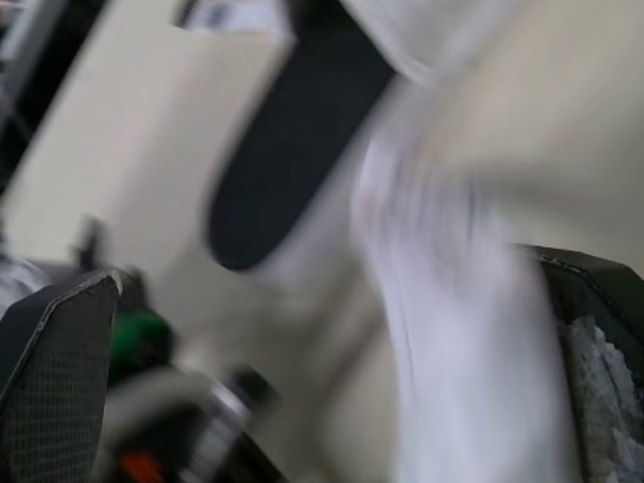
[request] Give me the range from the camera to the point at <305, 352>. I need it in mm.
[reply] 219 millimeters
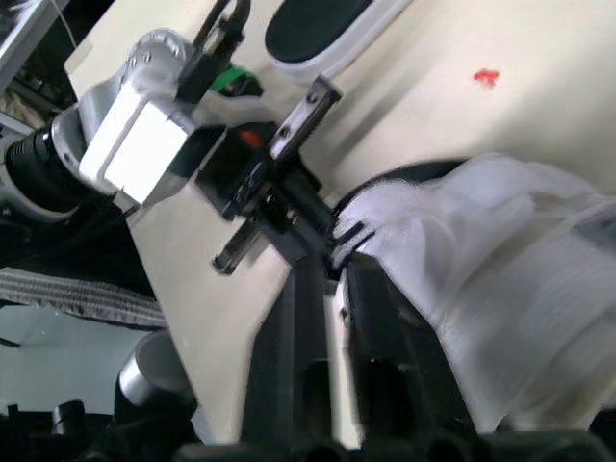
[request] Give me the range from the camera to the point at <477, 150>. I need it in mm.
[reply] 178 millimeters
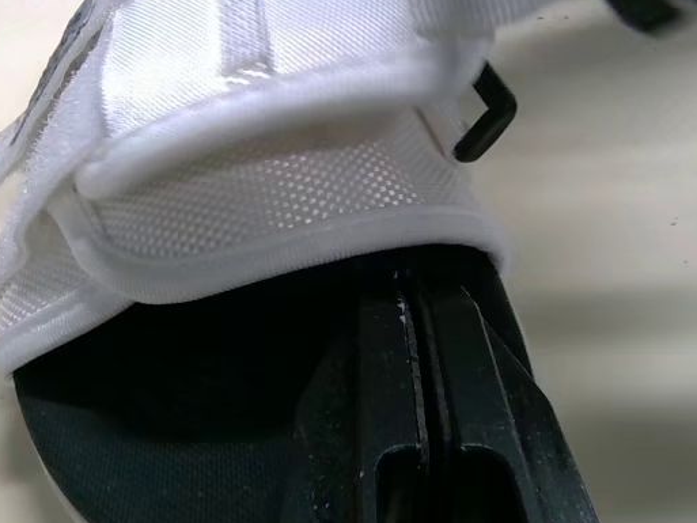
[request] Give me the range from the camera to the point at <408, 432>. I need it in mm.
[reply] 59 millimeters
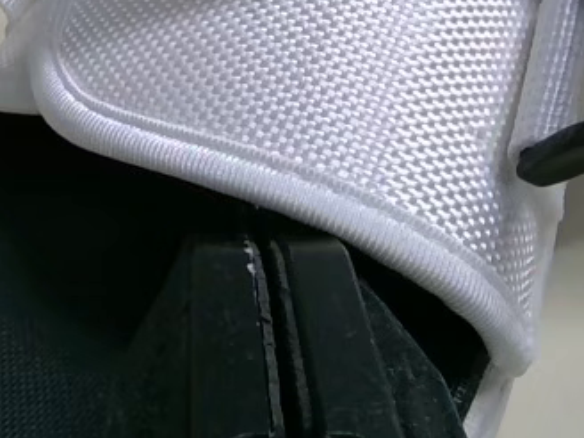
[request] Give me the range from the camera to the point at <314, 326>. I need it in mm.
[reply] 67 millimeters
